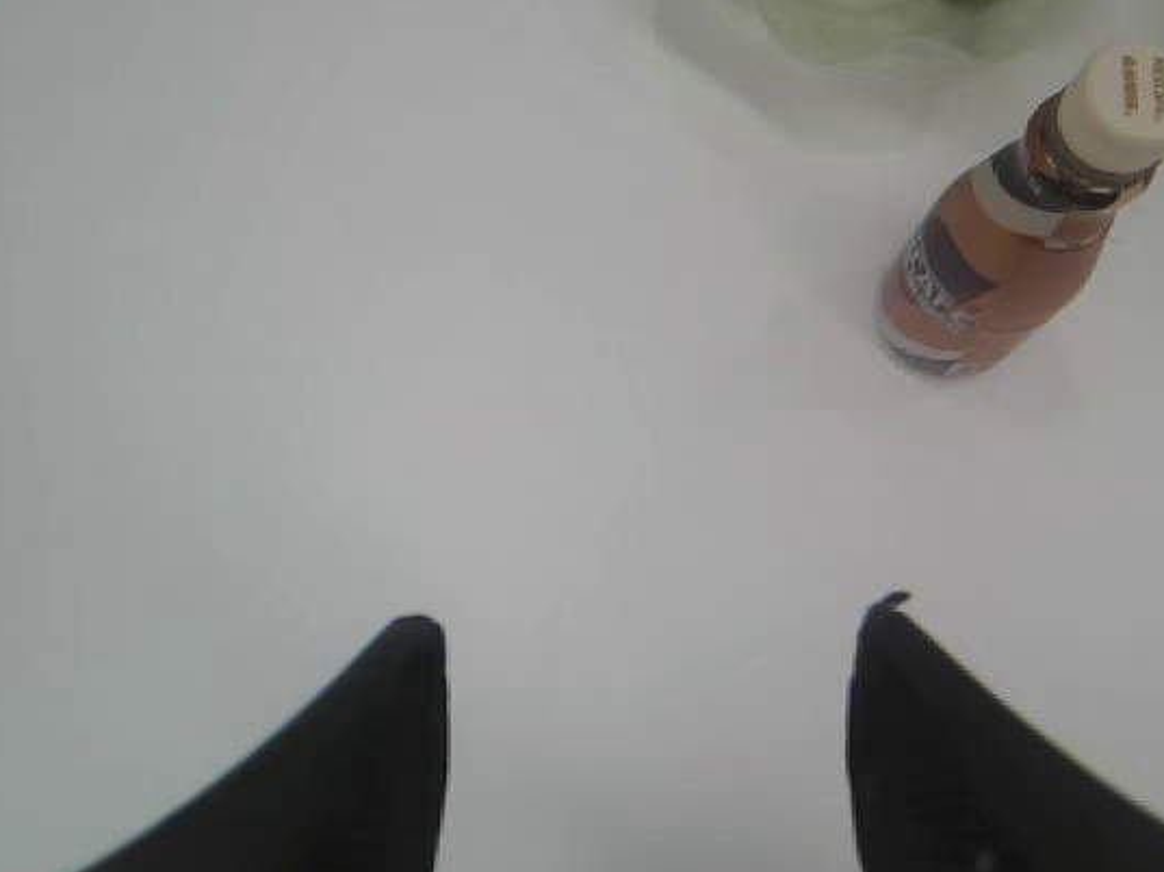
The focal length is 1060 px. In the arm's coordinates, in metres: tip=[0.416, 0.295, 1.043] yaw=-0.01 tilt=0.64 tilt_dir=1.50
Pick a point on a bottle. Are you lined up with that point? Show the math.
Bottle: at (1006, 248)
Where the gripper would land if it went straight down: (600, 704)
Gap right in the picture ≈ 0.124 m
Gap up in the picture ≈ 0.140 m
Picture right, in the arm's axes = (cos(yaw), sin(yaw)) = (cos(-0.01), sin(-0.01)) = (1.000, -0.010)
Picture up, in the arm's axes = (-sin(yaw), cos(yaw)) = (0.010, 1.000)
Move = gap right × picture right + gap up × picture up = 0.124 × (1.000, -0.010) + 0.140 × (0.010, 1.000) = (0.125, 0.139) m
New position = tip + move = (0.416, 0.295) + (0.125, 0.139) = (0.541, 0.434) m
Distance to move = √(0.125² + 0.139²) = 0.187 m
Lined up (within 0.02 m)? 0.187 ≥ 0.02, so no
